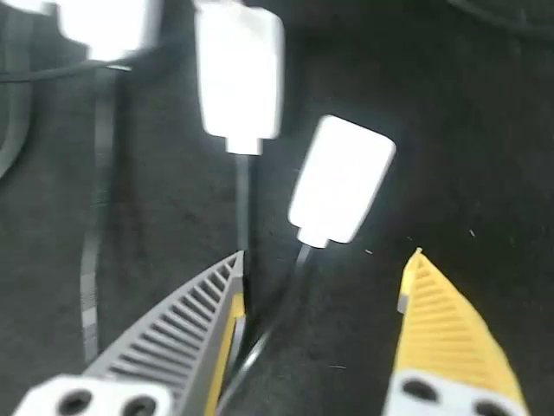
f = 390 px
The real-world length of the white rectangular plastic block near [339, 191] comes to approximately 6cm.
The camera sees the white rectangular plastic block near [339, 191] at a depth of 17cm.
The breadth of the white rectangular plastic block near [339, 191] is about 3cm.
